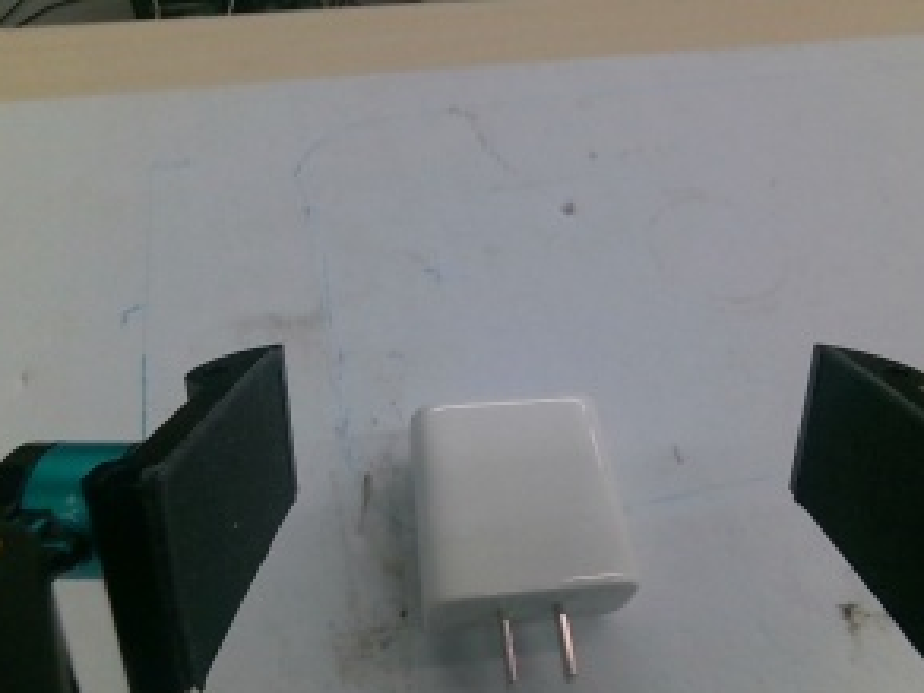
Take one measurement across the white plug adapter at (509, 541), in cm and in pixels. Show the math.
Real size ≈ 4.7 cm
Endpoints: (416, 541), (628, 541)
Size in the image = 628 - 416 = 212 px
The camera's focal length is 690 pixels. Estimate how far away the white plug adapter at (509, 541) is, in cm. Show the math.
Distance = focal length × real size / size in the image = 690 × 4.7 / 212 = 15.3 cm
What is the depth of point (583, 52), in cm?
31.2
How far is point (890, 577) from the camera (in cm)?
8.4
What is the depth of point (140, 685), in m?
0.070
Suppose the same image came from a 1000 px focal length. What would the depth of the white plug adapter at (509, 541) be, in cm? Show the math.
Distance = focal length × real size / size in the image = 1000 × 4.7 / 212 = 22.2 cm
